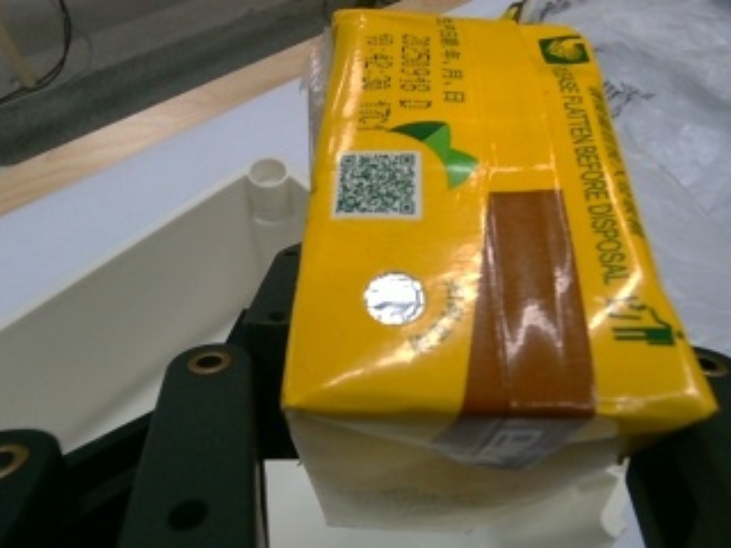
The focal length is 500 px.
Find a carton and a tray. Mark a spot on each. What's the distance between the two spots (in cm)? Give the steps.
Carton: pixel (483, 229), depth ≈ 7.0 cm
Tray: pixel (83, 343), depth ≈ 19.9 cm
Difference across the image ≈ 13.7 cm
Depth difference = 19.9 − 7.0 = 12.9 cm
Straight-line distance = √(difference across the image² + depth difference²) = √(13.7² + 12.9²) = 18.8 cm
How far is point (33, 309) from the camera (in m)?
0.173
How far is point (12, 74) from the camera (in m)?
1.315
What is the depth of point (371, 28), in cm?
9.0
